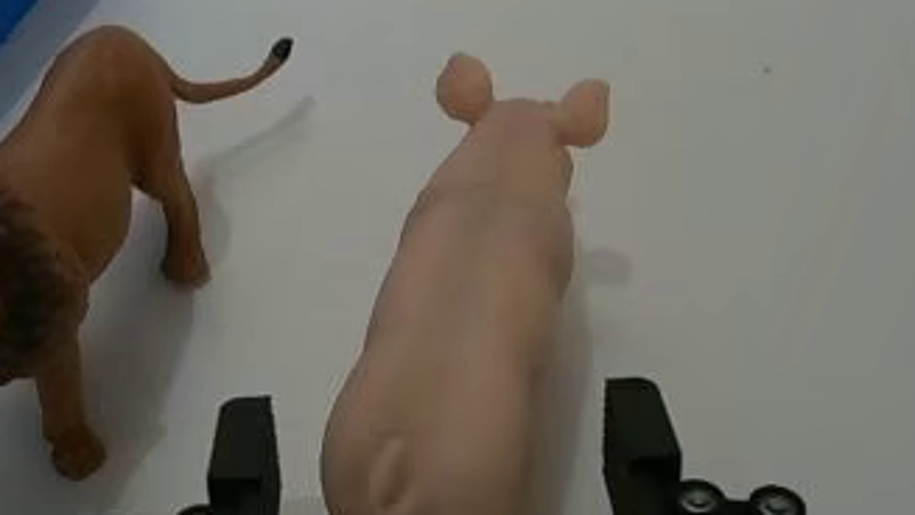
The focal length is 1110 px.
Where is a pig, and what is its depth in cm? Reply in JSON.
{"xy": [429, 426], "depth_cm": 14.8}
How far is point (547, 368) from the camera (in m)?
0.208
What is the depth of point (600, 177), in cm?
23.9
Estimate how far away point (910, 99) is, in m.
0.250
